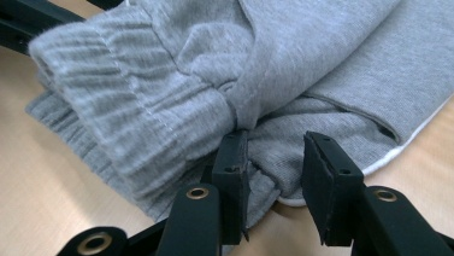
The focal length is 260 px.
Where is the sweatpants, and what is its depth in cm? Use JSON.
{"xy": [273, 160], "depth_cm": 10.5}
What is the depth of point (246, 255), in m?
0.118
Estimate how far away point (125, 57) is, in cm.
9.1
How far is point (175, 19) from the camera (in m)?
0.100
